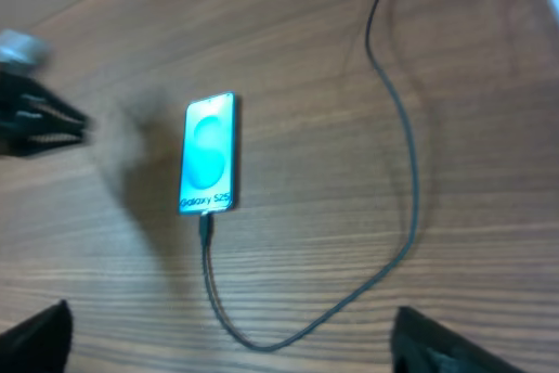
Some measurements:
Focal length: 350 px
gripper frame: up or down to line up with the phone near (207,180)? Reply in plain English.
To aim directly at the phone near (207,180), the end effector must shift, in its own frame, down.
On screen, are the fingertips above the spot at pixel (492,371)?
Yes.
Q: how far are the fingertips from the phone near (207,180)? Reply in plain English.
The phone near (207,180) is located 306 mm from the end effector's fingertips.
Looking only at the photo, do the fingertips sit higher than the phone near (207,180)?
No.
